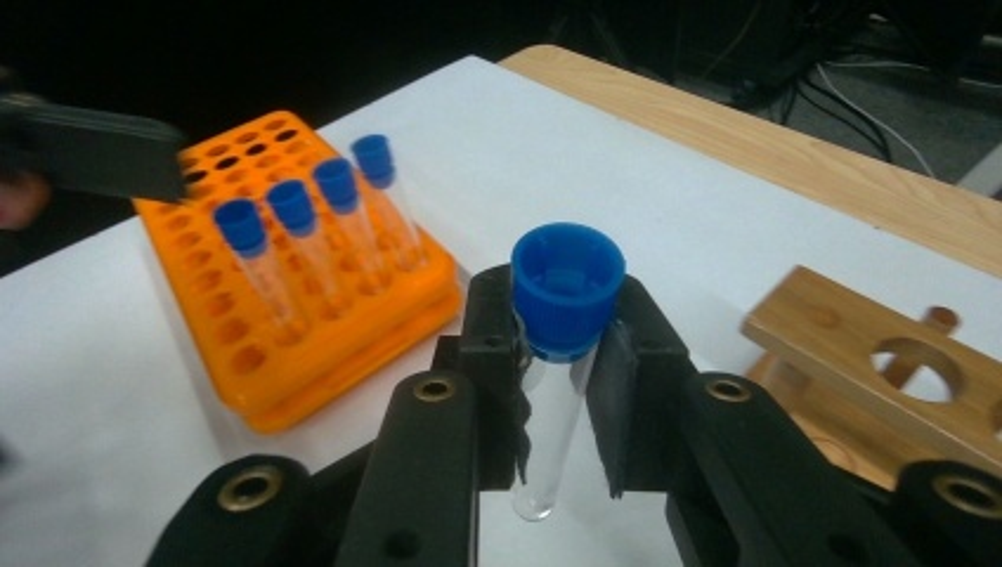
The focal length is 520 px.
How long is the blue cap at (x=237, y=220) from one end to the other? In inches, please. 0.9 inches
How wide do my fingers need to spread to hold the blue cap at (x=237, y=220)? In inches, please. 0.5 inches
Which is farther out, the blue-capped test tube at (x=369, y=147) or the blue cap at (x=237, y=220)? The blue-capped test tube
